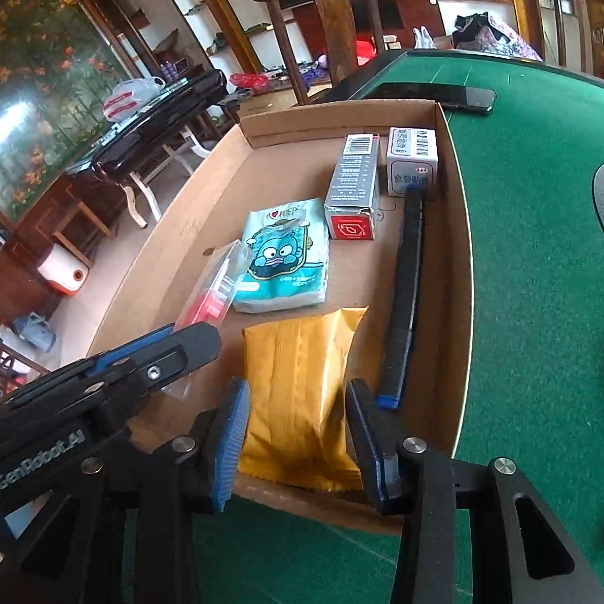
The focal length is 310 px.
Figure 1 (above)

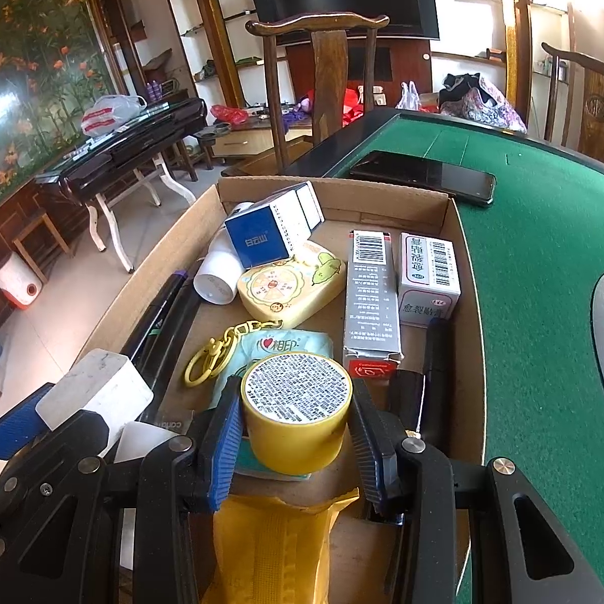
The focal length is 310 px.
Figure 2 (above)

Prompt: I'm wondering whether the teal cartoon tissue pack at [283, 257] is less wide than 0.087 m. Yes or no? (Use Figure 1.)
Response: Yes

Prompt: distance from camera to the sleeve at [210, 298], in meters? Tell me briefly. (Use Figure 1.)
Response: Estimated at 0.154 m.

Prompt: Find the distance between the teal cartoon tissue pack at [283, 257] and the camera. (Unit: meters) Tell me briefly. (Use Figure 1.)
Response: Its depth is about 0.169 m.

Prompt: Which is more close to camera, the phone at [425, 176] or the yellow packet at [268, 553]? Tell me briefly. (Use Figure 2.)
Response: It's the yellow packet.

